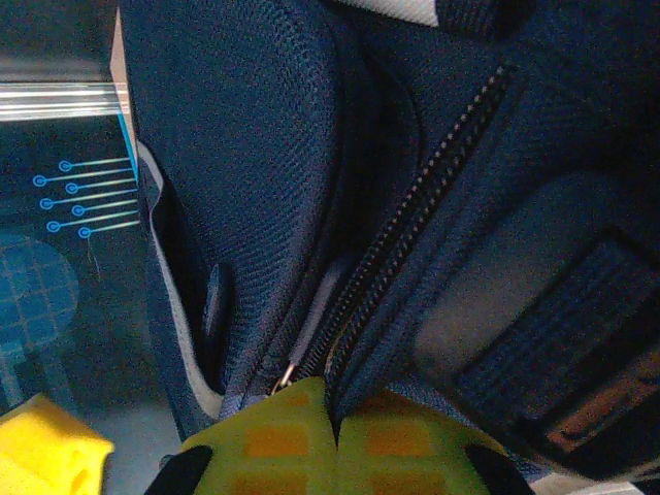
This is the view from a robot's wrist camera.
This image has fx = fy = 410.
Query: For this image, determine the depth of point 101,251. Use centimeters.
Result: 65.3 cm
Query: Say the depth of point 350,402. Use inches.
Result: 2.8 in
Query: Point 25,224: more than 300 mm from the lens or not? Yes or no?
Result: yes
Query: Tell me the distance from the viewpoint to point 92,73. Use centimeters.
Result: 61.4 cm
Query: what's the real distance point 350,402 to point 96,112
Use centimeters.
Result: 74.9 cm
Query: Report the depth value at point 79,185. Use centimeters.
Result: 64.3 cm
